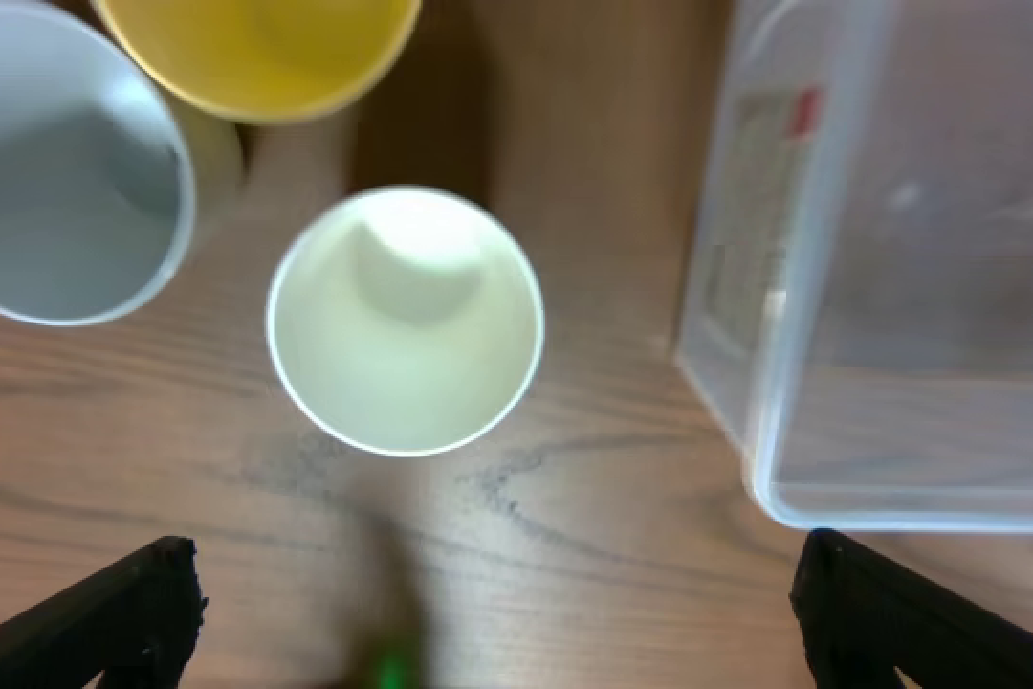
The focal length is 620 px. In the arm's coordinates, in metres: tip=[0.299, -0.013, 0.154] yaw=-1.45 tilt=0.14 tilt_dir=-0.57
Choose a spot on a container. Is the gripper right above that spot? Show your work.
Container: pixel (886, 337)
Spot straight below the gripper: (446, 289)
Offset right in the picture: about 0.197 m
Offset up in the picture: about -0.025 m
Picture right, in the arm's axes = (cos(yaw), sin(yaw)) = (cos(-1.45), sin(-1.45)) = (0.121, -0.993)
Picture up, in the arm's axes = (-sin(yaw), cos(yaw)) = (0.993, 0.121)
Move = offset right * picture right + offset up * picture up = 0.197 * (0.121, -0.993) + (-0.025) * (0.993, 0.121) = (-0.001, -0.199) m
Goal = tip + move = (0.299, -0.013) + (-0.001, -0.199) = (0.298, -0.212) m
Length of the move = sqrt((-0.001)^2 + (-0.199)^2) = 0.199 m
Lined up (within 0.02 m)? 0.199 >= 0.02, so no
